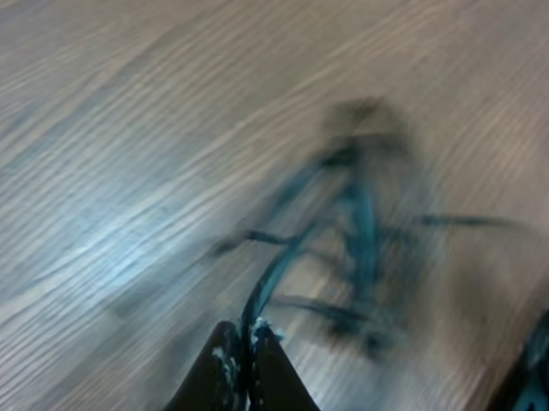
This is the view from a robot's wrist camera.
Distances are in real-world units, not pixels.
the spot at [291, 212] to the spot at [315, 196] straight line: 3.2cm
closest between the spot at [54, 268] and the spot at [291, 212]: The spot at [54, 268]
the spot at [490, 202] z-depth: 47.9cm
the spot at [90, 90] camera depth: 35.6cm
distance camera to the spot at [110, 400]: 29.9cm
measured depth of the spot at [315, 196]: 40.4cm
